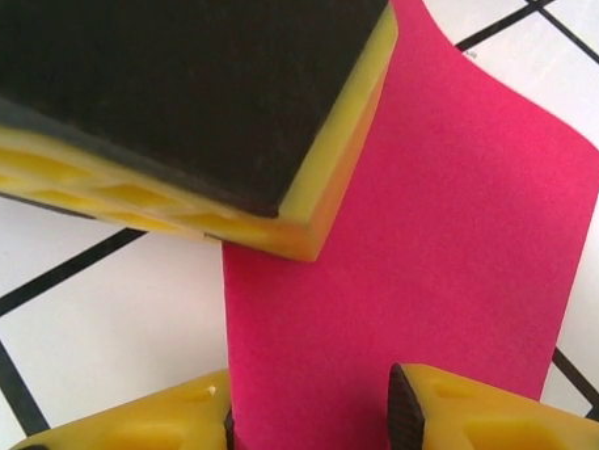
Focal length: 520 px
**What distance separates the spot at x=468, y=441 from the camera?**
The spot at x=468, y=441 sits 6.5 cm from the camera.

**Tell me which of the spot at x=25, y=413 and the spot at x=560, y=214 sits nearer to the lens.**
Between the spot at x=25, y=413 and the spot at x=560, y=214, the lens is nearest to the spot at x=25, y=413.

**Report the depth value at the spot at x=543, y=57.**
From the lens, the spot at x=543, y=57 is about 17.4 cm away.

**Let me know the depth of the spot at x=548, y=284.**
The camera is separated from the spot at x=548, y=284 by 12.9 cm.

**how far away is the spot at x=448, y=64 from the camera in this shot**
Seen from the camera, the spot at x=448, y=64 lies at a depth of 15.4 cm.

**The spot at x=543, y=57 to the spot at x=25, y=413, how far?**
Straight-line distance, the spot at x=543, y=57 to the spot at x=25, y=413: 18.1 cm.

**Please report the distance between the lens and the spot at x=129, y=143.**
The photo places the spot at x=129, y=143 at a depth of 3.9 cm.

